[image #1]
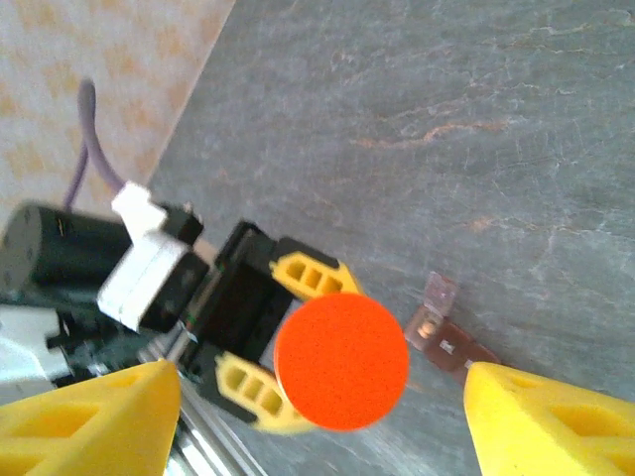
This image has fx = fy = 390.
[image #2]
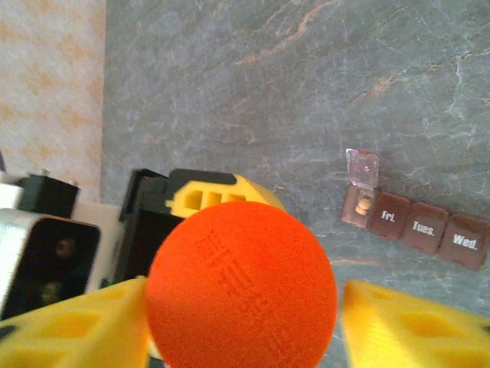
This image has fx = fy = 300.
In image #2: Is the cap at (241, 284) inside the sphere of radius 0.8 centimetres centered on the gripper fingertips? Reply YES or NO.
NO.
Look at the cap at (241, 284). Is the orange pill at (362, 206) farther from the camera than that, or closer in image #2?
Farther.
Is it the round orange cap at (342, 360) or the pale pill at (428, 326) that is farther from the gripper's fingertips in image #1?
The pale pill.
